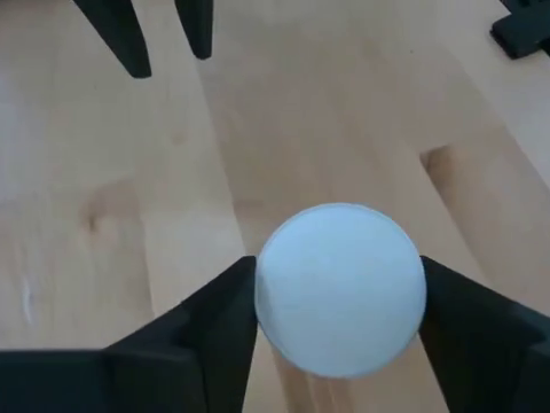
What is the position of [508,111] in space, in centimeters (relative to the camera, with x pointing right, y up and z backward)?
(11.0, 4.5, -16.7)

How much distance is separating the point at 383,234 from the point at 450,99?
0.120 m

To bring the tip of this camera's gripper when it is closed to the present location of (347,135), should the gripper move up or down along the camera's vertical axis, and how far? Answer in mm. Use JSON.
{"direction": "up", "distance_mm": 55}

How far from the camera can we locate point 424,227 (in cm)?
15.3

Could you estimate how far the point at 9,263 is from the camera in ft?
0.619

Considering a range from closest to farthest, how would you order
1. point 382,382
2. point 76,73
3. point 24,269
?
point 382,382 → point 24,269 → point 76,73

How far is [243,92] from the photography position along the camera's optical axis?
205 millimetres

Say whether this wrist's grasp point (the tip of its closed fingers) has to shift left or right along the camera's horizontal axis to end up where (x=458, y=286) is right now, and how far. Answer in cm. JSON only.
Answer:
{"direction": "right", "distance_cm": 2.3}

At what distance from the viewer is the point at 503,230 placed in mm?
145

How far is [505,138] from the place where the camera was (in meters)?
0.162

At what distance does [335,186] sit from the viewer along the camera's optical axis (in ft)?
0.557

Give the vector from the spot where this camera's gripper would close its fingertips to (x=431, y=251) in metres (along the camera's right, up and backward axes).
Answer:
(0.046, 0.002, -0.040)

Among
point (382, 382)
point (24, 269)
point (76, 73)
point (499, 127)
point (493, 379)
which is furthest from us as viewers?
point (76, 73)

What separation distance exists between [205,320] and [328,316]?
3.2cm

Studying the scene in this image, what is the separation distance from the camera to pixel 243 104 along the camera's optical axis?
20.1 cm

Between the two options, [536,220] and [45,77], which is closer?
[536,220]

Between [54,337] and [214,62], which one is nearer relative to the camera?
[54,337]

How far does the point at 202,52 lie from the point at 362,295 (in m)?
0.101

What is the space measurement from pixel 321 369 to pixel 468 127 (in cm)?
13.7

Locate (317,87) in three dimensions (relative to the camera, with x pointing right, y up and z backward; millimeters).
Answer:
(23, 63, -196)

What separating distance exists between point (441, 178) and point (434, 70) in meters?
0.063

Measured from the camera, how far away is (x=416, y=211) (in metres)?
0.157

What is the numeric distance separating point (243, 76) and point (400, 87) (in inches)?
3.39

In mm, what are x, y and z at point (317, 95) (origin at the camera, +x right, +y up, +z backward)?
(23, 58, -194)

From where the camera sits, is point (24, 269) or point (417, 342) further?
point (24, 269)

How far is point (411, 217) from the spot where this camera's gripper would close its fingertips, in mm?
64

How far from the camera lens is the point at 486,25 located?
0.626ft
